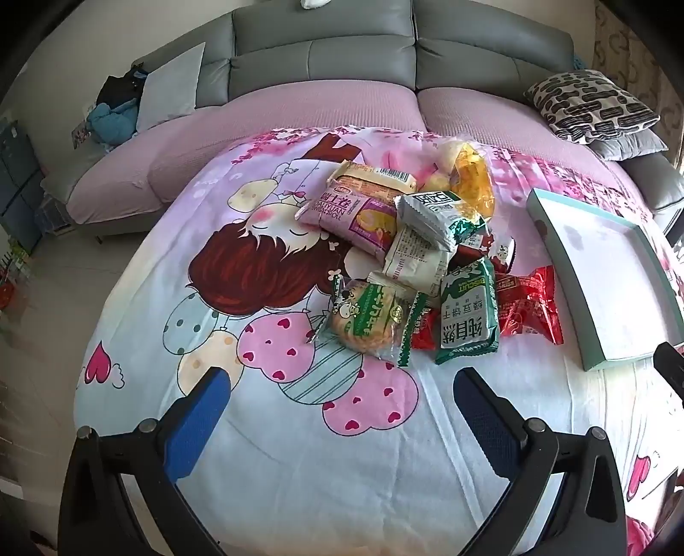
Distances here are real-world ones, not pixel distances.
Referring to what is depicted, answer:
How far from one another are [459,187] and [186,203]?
350 millimetres

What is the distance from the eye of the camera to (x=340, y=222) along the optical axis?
23.6 cm

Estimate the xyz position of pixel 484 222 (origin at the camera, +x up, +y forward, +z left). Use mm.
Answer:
(64, 202, -127)

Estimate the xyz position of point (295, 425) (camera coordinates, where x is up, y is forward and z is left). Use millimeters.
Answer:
(-90, 164, 31)

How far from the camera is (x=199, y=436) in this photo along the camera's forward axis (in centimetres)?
7.5

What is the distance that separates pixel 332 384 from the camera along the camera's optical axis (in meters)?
0.18

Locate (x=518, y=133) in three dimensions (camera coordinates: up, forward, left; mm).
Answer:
(372, 417, -411)

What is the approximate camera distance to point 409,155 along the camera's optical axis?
0.34 meters

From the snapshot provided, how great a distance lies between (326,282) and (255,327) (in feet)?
0.24

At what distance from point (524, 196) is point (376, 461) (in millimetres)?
369

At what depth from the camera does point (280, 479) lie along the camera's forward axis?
141mm

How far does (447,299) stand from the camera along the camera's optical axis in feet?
0.61

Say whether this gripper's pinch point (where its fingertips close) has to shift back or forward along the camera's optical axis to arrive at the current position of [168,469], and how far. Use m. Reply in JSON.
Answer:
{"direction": "back", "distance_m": 0.080}

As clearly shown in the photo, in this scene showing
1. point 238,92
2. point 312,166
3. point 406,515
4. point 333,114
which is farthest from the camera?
point 238,92

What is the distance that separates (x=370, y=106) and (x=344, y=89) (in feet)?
0.67

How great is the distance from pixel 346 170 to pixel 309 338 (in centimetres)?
19.2

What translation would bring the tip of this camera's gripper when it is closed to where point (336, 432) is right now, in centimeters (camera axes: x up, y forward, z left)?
(-5.8, 2.9, 0.3)

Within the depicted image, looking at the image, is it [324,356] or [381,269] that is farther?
[381,269]

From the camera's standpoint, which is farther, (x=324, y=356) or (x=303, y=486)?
(x=324, y=356)

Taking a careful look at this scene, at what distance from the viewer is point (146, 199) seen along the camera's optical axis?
626 mm

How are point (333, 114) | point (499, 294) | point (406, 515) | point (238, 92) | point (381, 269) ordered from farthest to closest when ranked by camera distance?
1. point (238, 92)
2. point (333, 114)
3. point (381, 269)
4. point (499, 294)
5. point (406, 515)

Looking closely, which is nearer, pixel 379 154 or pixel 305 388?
pixel 305 388

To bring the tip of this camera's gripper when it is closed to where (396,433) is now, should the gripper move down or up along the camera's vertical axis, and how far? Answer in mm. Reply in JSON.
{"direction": "down", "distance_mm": 59}

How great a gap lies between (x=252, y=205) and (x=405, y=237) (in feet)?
0.60

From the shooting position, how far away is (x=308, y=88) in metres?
0.65

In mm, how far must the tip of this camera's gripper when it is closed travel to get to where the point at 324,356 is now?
63

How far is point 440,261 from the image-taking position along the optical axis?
20.6 cm
